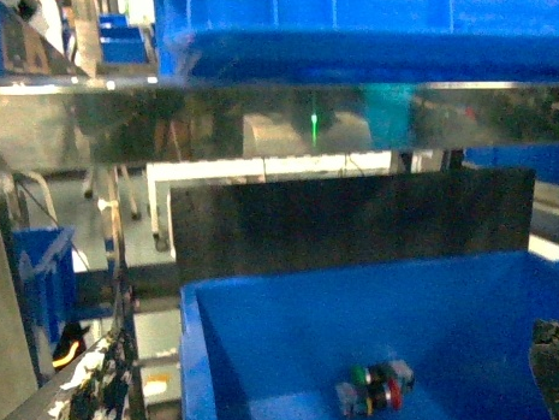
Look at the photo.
camera to the bin at (189, 343) distance pls
Roughly is fine.
43cm.
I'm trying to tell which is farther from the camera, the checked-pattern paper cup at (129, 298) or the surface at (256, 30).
This photo doesn't show any checked-pattern paper cup.
